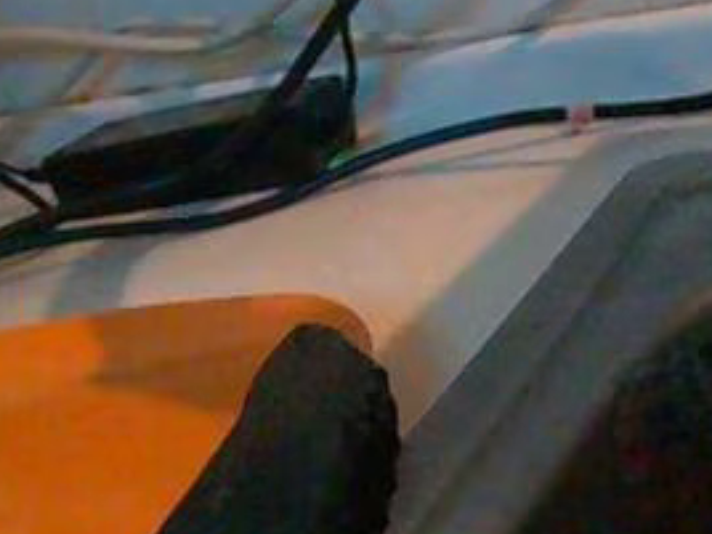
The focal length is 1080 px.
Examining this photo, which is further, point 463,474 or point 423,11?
point 423,11

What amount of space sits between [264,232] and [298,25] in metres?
0.108

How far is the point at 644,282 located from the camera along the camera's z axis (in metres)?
0.267

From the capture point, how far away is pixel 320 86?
1.442 feet

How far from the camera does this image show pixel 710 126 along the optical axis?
1.160 ft

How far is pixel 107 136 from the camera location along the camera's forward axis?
47.6 centimetres

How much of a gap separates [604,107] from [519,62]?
4.4 centimetres

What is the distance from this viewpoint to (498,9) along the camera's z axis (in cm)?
41.6

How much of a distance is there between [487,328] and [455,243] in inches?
2.51

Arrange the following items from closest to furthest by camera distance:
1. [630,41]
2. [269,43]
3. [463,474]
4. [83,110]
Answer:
[463,474] → [630,41] → [269,43] → [83,110]

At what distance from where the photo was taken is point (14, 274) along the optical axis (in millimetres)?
432

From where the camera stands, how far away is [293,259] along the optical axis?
14.11 inches

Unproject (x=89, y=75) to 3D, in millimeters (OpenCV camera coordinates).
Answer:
(-129, -93, 529)

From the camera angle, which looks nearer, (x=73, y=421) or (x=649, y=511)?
(x=649, y=511)

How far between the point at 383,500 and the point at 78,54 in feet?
1.583

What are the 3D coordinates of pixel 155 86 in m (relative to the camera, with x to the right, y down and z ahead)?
(-0.093, -0.084, 0.507)

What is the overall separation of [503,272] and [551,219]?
3.5 centimetres

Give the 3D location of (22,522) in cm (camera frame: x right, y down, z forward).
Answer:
(-7.5, 5.8, 24.4)

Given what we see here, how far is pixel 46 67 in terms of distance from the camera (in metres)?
0.542

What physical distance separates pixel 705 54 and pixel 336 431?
329 millimetres

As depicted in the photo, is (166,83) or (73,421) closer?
(73,421)

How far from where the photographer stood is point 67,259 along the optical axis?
1.424 feet

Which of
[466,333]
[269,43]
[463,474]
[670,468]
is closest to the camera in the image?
[670,468]
